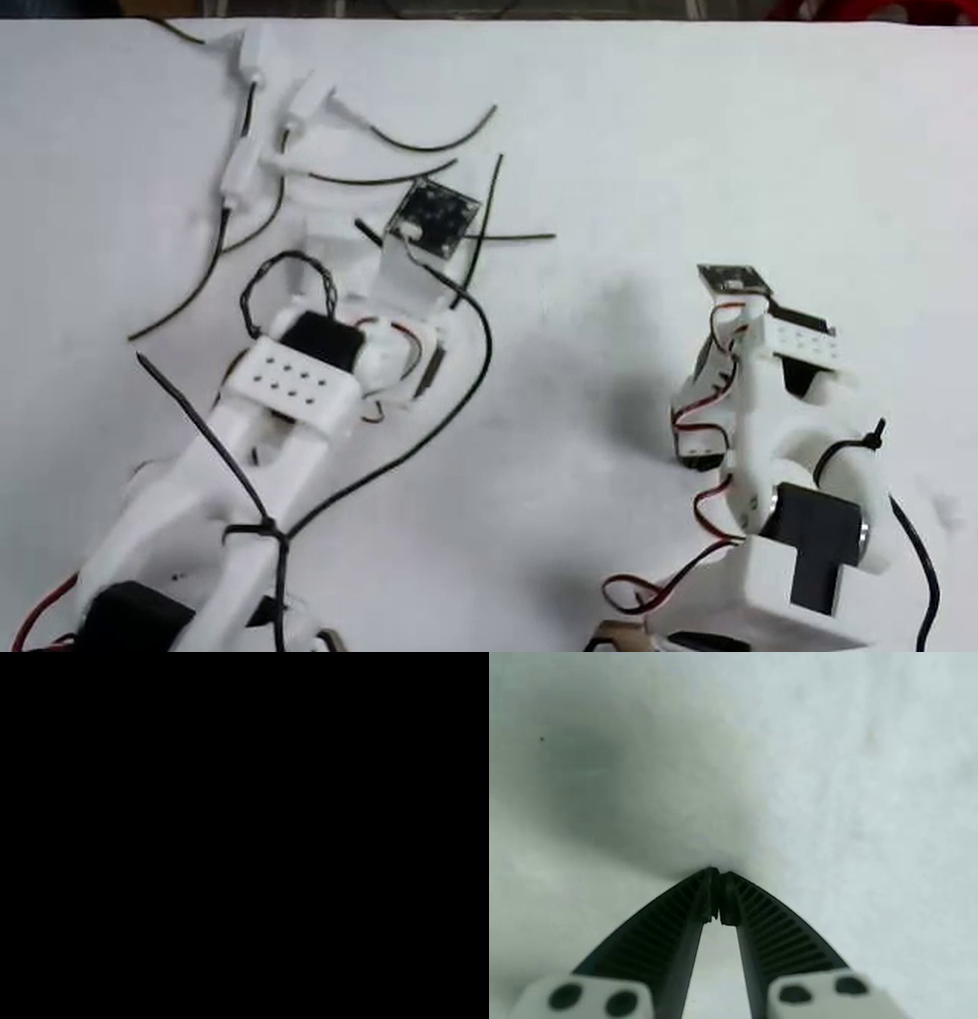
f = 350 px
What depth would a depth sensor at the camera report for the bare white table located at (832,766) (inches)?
5.0

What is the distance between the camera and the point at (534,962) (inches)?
7.0

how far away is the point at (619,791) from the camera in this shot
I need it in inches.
5.1

